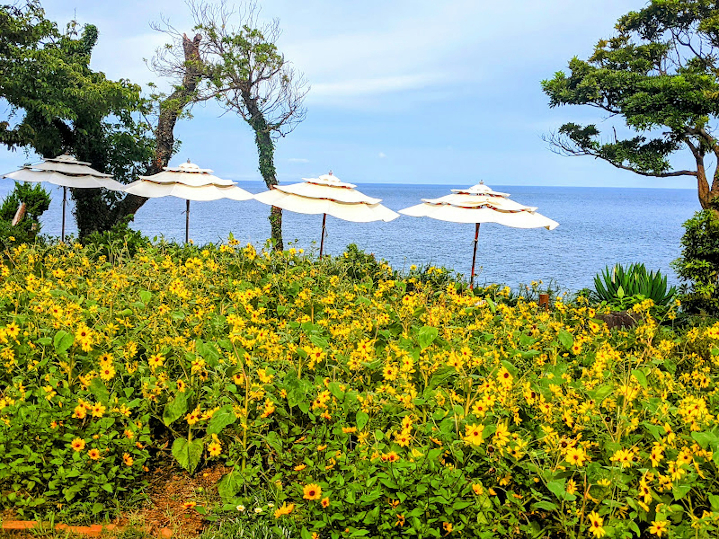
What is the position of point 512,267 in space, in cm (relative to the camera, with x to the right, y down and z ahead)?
(808, -10, 3288)

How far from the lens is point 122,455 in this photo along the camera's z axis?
11.0 feet

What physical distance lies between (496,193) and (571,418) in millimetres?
7771

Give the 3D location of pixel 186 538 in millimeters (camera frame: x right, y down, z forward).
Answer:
(-837, 1306, 3018)

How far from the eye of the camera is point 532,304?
16.9 ft

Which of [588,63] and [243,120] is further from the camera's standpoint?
[243,120]

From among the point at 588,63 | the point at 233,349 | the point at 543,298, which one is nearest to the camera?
the point at 233,349

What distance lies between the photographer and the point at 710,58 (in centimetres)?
1427

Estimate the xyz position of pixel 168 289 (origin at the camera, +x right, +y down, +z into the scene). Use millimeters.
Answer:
(-1556, 159, 5066)

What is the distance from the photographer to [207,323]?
4434 millimetres

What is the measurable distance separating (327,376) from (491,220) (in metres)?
6.74

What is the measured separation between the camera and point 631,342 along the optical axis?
5168 mm

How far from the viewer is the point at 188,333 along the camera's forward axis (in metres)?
4.17

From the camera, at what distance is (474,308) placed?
5.38m

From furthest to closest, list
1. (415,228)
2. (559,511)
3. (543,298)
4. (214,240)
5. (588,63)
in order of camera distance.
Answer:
(415,228), (214,240), (588,63), (543,298), (559,511)

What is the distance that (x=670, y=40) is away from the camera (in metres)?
14.6

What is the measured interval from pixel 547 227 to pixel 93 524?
913 centimetres

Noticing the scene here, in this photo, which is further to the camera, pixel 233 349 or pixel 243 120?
pixel 243 120

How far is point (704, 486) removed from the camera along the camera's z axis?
9.00 ft

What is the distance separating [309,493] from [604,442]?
1411 mm

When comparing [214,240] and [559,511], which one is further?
[214,240]

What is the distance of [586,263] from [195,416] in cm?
3609

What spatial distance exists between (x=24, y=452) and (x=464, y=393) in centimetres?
235
